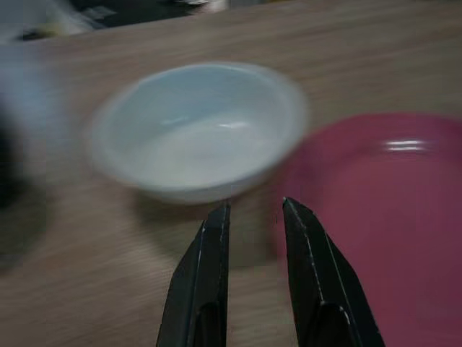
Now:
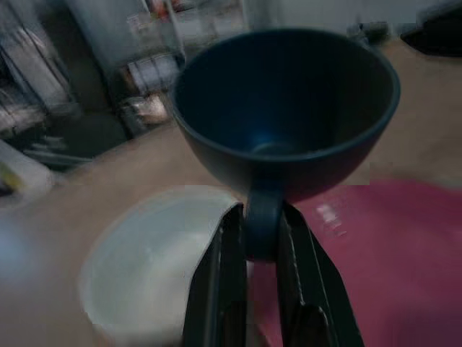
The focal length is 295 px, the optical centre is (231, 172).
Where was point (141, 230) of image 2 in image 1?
[181, 90]
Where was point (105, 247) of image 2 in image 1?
[139, 90]
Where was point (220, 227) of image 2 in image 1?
on the gripper
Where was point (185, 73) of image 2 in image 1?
moved
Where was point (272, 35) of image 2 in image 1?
out of view
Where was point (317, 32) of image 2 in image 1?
out of view
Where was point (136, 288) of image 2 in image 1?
[160, 143]
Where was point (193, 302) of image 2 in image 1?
on the gripper
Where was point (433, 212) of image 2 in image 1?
out of view
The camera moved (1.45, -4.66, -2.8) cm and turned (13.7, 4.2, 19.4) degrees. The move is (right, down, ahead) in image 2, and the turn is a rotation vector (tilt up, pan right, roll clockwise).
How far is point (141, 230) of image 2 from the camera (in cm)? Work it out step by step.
In image 1: (181, 90)
Lens distortion: small
Without the rotation = (181, 90) rotated by (-13.7, -4.2, -19.4) degrees = (148, 185)
Shift in y = 185 - 230 = -45 px
Pixels from centre = 185 - 172 = 13 px
Depth = (focal length * move down - pixels from centre * move ahead) / shift = (295 * (-4.66) - 13 * (-2.8)) / (-45) = (-1374.7 - (-36.4)) / (-45) = -1338.3 / (-45) = 29.7 cm
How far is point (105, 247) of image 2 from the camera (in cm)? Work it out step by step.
In image 1: (139, 90)
Lens distortion: small
Without the rotation = (139, 90) rotated by (-13.7, -4.2, -19.4) degrees = (107, 199)
Shift in y = 199 - 247 = -48 px
Pixels from centre = 199 - 172 = 27 px
Depth = (focal length * move down - pixels from centre * move ahead) / shift = (295 * (-4.66) - 27 * (-2.8)) / (-48) = (-1374.7 - (-75.6)) / (-48) = -1299.1 / (-48) = 27.1 cm
